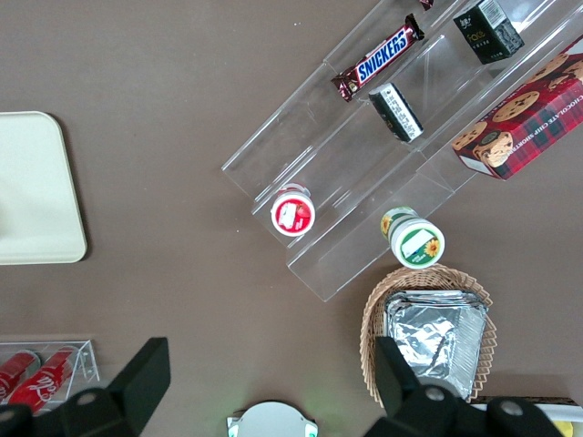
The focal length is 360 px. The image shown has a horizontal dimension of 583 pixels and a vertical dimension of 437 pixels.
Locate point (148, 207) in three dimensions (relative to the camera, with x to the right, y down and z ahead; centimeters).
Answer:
(-24.5, -1.4, 59.5)

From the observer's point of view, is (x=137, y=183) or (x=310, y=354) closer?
(x=137, y=183)

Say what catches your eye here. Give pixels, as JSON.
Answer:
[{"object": "red plaid box", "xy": [518, 128]}]

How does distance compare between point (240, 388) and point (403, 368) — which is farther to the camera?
point (240, 388)

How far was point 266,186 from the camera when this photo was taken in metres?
0.585

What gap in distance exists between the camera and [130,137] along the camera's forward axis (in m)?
0.563

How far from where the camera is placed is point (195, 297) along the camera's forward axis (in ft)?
2.105

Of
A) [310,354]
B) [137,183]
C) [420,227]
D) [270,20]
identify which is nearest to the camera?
[420,227]

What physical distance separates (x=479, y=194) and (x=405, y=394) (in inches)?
21.89

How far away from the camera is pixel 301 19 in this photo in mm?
521

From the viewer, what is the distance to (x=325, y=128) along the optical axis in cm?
56.2

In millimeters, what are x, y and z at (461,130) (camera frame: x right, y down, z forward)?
(225, -117, 498)

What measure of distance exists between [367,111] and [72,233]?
20.40 inches

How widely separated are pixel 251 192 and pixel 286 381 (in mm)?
373

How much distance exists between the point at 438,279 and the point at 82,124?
2.038ft

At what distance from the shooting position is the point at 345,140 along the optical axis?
22.35 inches

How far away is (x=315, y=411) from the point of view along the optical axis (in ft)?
2.339

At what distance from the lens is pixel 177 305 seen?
0.646 meters
